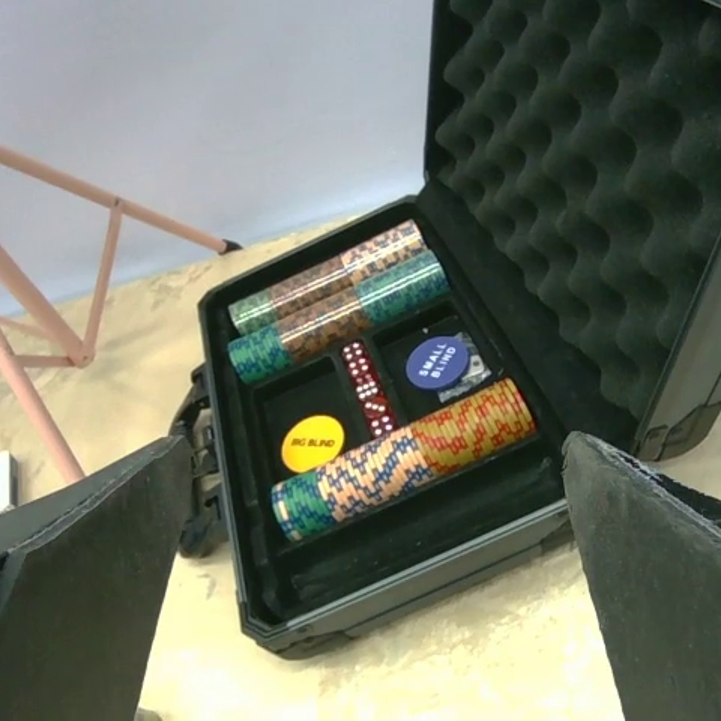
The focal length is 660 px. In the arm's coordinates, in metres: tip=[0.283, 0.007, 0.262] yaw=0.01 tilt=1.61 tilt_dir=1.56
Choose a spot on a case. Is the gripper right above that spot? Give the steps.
Case: at (651, 123)
Spot straight below the gripper: below the image
Error right in the image ≈ 0.116 m
Error up in the image ≈ 0.193 m
Image right, in the arm's axes = (cos(yaw), sin(yaw)) = (cos(0.01), sin(0.01)) = (1.000, 0.010)
Image up, in the arm's axes = (-sin(yaw), cos(yaw)) = (-0.010, 1.000)
Move = error right · image right + error up · image up = 0.116 · (1.000, 0.010) + 0.193 · (-0.010, 1.000) = (0.114, 0.194) m
Goal = tip + move = (0.283, 0.007) + (0.114, 0.194) = (0.397, 0.201) m
Distance to move = √(0.114² + 0.194²) = 0.225 m
Lined up (within 0.02 m)? 0.225 ≥ 0.02, so no
